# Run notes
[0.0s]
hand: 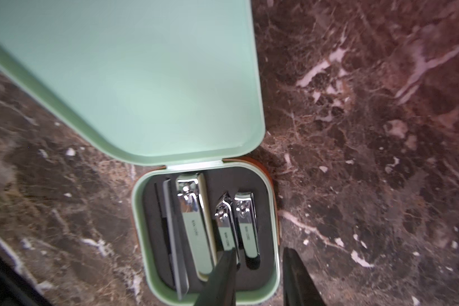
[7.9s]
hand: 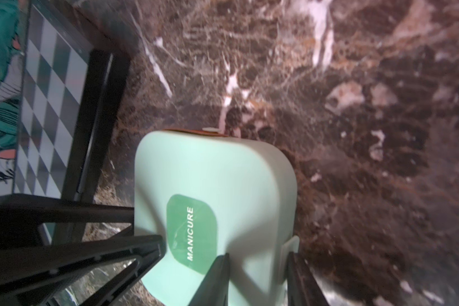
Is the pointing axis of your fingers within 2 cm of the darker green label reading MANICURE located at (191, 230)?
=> No
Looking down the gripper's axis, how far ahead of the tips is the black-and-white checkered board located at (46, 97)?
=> 12.8 cm
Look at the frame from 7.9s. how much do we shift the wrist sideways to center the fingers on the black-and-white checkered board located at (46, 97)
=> Left by 21.3 cm
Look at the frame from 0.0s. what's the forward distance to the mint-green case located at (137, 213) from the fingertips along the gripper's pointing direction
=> 4.7 cm
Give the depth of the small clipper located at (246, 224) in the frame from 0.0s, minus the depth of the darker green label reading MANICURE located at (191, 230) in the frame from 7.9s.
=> 3.7 cm
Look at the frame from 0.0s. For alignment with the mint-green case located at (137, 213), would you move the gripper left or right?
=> Left
